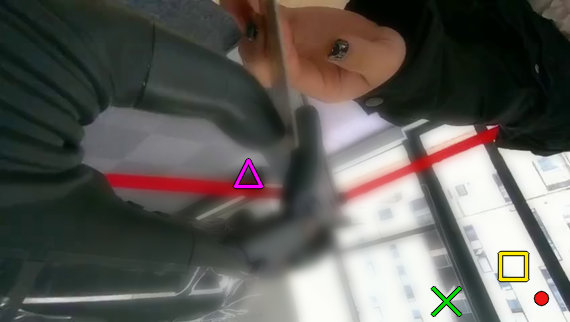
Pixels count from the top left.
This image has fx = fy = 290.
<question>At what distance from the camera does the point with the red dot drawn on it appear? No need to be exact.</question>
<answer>8 ft</answer>
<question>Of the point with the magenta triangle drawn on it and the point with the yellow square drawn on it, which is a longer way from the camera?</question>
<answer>the point with the magenta triangle drawn on it</answer>
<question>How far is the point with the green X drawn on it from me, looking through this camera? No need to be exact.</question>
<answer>10 ft</answer>
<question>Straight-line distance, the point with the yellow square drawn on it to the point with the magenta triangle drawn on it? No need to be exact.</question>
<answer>9 ft</answer>
